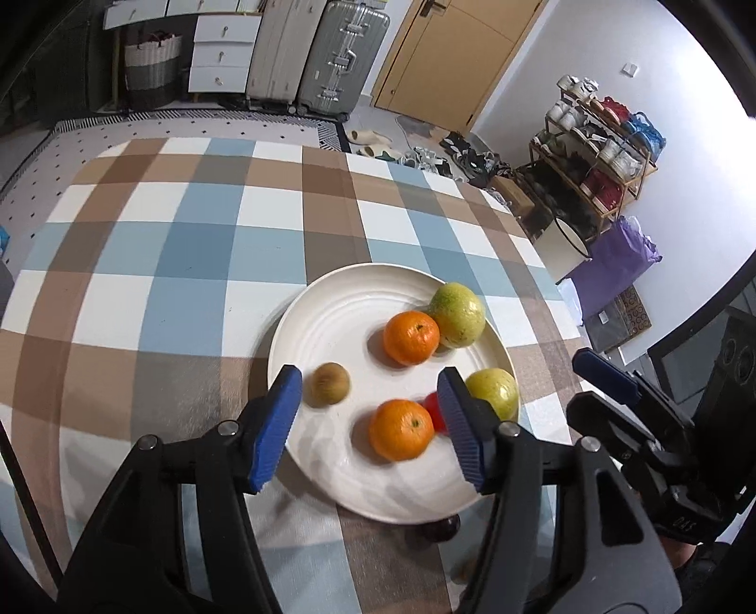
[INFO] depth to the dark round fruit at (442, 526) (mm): 139
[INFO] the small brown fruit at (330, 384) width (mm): 24
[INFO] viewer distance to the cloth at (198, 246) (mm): 217
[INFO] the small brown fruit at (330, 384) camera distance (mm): 167
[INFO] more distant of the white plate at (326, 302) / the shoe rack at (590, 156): shoe rack
